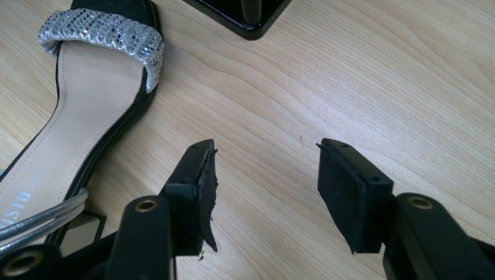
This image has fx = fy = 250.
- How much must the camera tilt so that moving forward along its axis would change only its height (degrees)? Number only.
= 13
